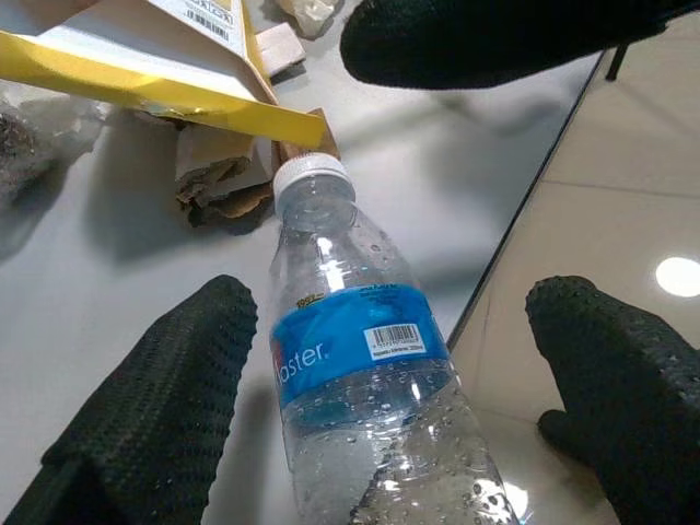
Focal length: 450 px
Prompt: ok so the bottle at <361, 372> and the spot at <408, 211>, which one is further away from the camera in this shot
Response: the spot at <408, 211>

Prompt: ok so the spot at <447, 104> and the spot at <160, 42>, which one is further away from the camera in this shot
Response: the spot at <447, 104>

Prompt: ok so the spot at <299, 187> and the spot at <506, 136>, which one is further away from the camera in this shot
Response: the spot at <506, 136>

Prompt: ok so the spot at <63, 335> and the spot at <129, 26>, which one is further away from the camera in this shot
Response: the spot at <63, 335>

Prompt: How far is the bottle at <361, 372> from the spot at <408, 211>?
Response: around 84 millimeters

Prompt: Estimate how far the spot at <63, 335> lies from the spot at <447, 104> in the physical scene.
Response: around 186 millimeters

